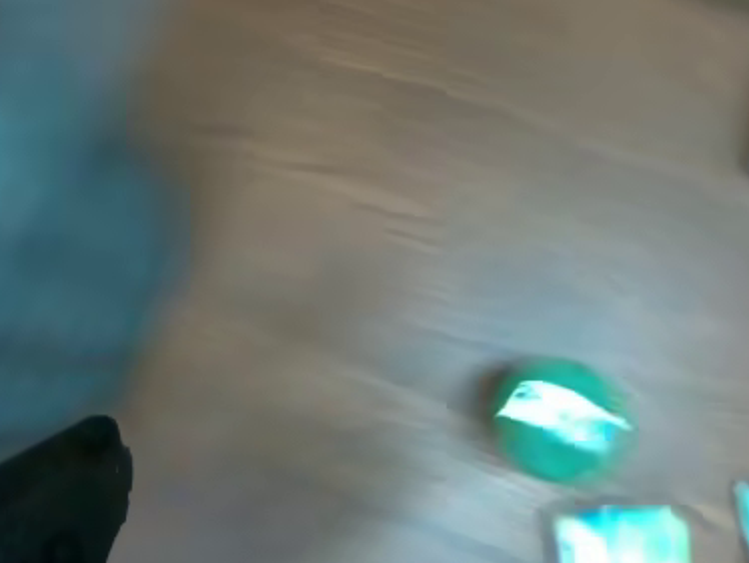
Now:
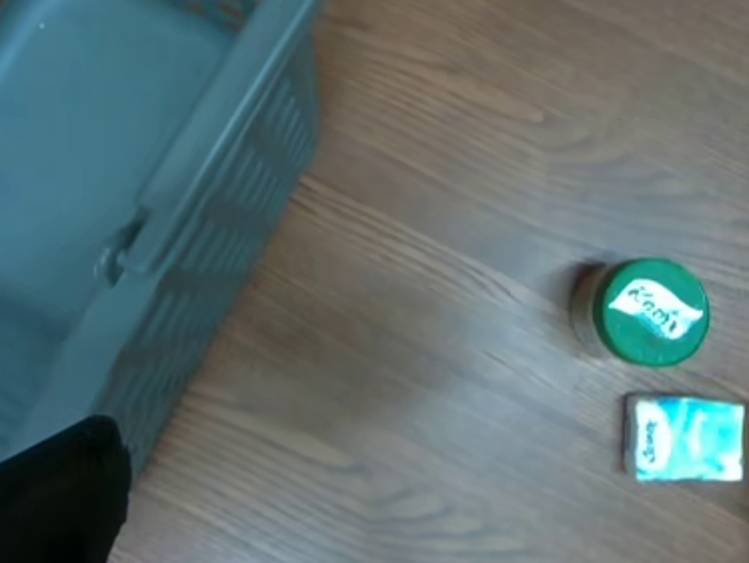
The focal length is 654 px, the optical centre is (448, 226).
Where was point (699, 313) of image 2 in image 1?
[614, 413]
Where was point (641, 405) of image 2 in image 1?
[562, 522]
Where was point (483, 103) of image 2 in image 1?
[368, 203]
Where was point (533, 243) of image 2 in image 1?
[433, 349]
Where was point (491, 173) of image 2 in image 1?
[382, 277]
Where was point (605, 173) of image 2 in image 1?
[504, 266]
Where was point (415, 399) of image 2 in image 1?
[314, 545]
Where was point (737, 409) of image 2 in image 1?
[664, 512]
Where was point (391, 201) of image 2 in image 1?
[273, 319]
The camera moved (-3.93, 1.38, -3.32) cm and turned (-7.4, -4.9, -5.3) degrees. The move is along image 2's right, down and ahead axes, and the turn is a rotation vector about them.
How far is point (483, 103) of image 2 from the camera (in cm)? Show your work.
Same point in image 1: (368, 203)
Lens distortion: small
With the camera's turn undone = (368, 203) rotated by (7.4, 4.9, 5.3) degrees = (430, 113)
Shift in x = 430 - 483 = -53 px
Pixels from centre = 430 - 448 = -18 px
Depth = (focal length * move right - pixels from centre * move ahead) / shift = (654 * (-3.93) - (-18) * (-3.32)) / (-53) = (-2570.22 - 59.76) / (-53) = -2629.98 / (-53) = 49.6 cm
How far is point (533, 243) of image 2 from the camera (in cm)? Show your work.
Same point in image 1: (433, 349)
Lens distortion: small
With the camera's turn undone = (433, 349) rotated by (7.4, 4.9, 5.3) degrees = (482, 264)
Shift in x = 482 - 533 = -51 px
Pixels from centre = 482 - 448 = 34 px
Depth = (focal length * move right - pixels from centre * move ahead) / shift = (654 * (-3.93) - 34 * (-3.32)) / (-51) = (-2570.22 - (-112.88)) / (-51) = -2457.34 / (-51) = 48.2 cm
